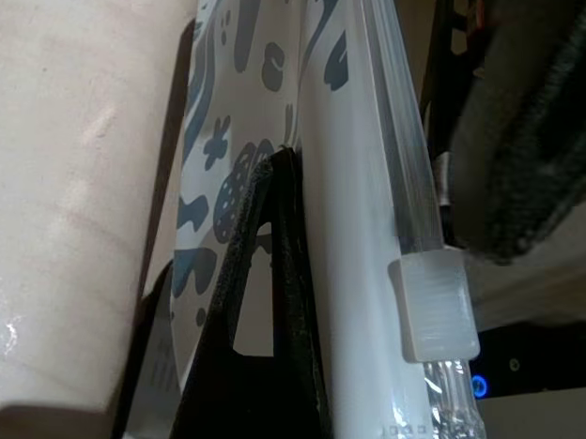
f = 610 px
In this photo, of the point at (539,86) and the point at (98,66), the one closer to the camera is the point at (539,86).
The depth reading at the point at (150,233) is 234 millimeters.
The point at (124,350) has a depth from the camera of 218 millimeters.
